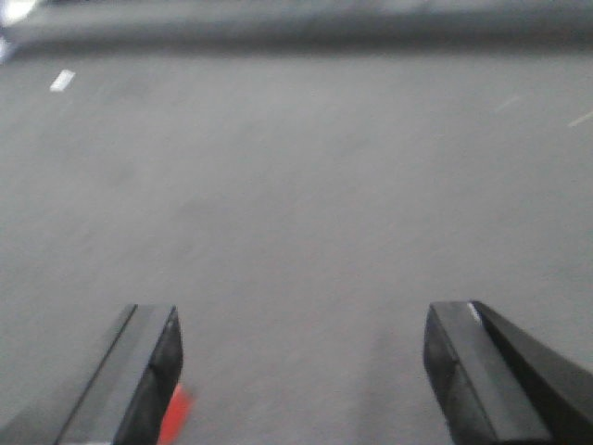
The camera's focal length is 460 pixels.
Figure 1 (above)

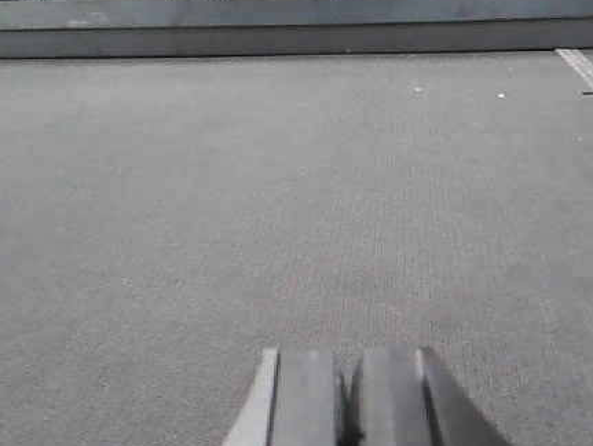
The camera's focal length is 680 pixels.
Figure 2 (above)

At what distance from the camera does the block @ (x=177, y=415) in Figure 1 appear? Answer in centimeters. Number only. 38
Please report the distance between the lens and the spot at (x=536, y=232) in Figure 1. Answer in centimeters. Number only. 47
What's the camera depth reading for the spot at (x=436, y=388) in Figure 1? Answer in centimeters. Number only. 11
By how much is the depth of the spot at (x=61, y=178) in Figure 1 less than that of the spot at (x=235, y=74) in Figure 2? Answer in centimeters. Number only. 18
